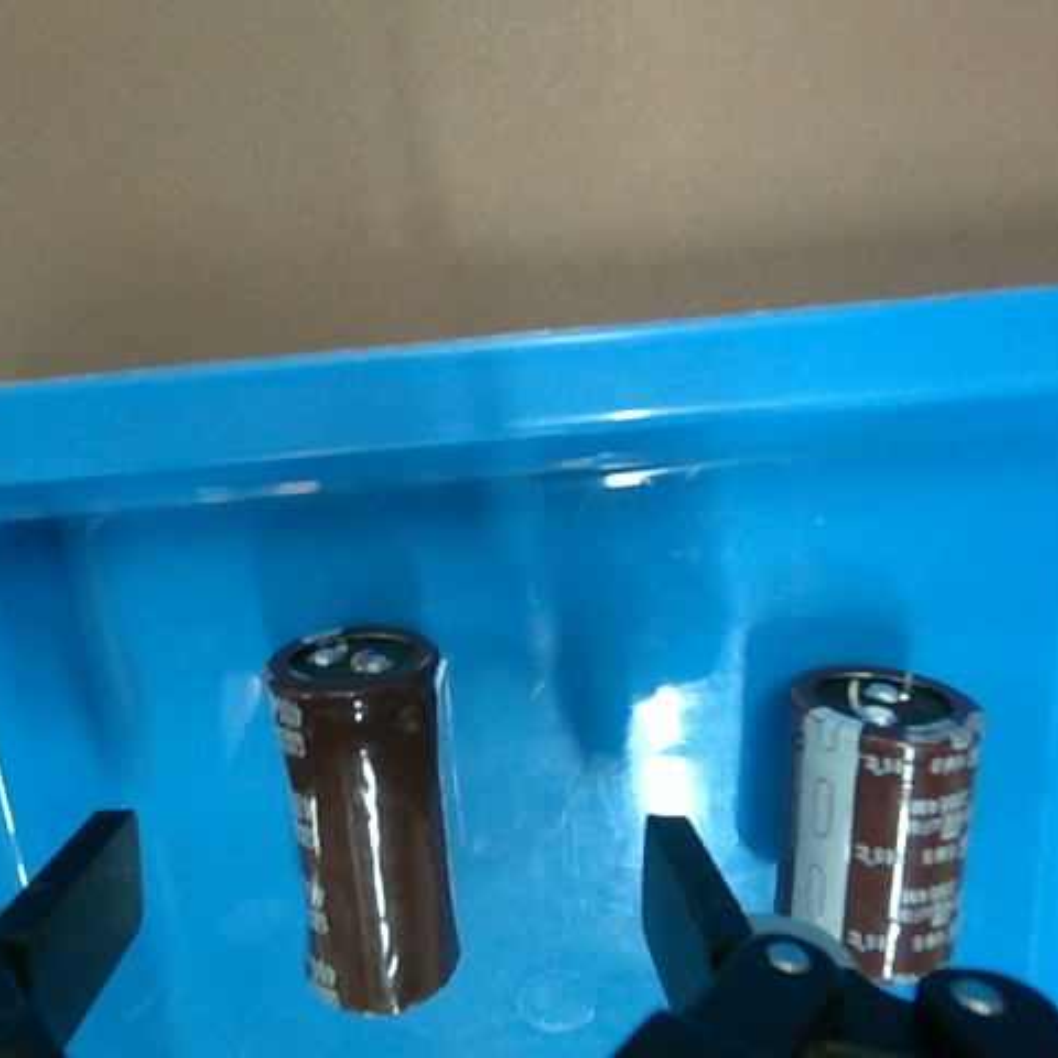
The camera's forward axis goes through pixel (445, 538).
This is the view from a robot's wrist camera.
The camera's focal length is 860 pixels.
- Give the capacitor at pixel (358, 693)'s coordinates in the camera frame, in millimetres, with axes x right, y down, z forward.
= (-13, 24, 132)
